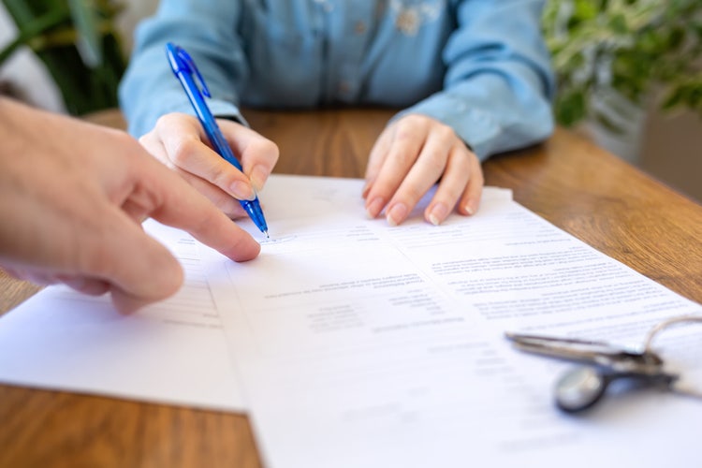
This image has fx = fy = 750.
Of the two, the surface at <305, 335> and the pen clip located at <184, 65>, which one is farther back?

pen clip located at <184, 65>

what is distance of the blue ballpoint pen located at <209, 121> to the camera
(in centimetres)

45.1

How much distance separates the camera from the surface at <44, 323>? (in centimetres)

33.2

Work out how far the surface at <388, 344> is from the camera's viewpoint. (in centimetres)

31.9

